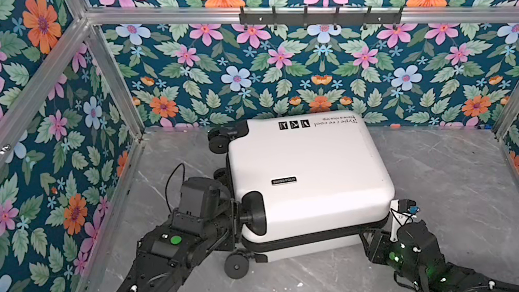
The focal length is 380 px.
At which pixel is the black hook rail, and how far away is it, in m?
(273, 18), 0.933 m
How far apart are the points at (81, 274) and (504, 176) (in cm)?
119.5
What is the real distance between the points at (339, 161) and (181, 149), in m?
0.546
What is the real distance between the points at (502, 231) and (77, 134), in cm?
112.4
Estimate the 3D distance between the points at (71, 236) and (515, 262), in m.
1.099
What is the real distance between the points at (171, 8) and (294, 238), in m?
0.635
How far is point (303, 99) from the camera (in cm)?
117.3
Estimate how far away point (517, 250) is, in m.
0.960
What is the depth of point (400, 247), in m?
0.695
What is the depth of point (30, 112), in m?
0.742
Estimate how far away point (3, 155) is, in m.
0.675
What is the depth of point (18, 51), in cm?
76.0
